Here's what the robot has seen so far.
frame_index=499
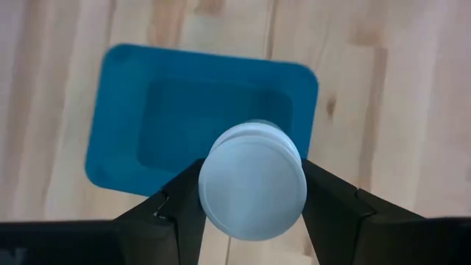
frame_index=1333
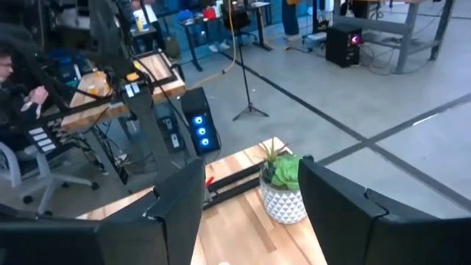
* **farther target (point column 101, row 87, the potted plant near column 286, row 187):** point column 101, row 87
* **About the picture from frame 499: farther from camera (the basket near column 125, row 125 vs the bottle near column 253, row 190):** basket
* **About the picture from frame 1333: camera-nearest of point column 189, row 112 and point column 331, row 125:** point column 189, row 112
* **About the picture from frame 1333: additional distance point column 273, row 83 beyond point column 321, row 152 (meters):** 1.37
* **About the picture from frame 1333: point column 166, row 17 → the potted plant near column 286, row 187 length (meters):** 4.82
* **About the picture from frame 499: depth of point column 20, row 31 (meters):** 0.30
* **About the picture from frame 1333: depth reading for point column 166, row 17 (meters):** 4.55
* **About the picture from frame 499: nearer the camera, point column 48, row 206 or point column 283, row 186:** point column 283, row 186
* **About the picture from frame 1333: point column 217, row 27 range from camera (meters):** 4.86
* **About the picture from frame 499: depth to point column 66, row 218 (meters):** 0.28
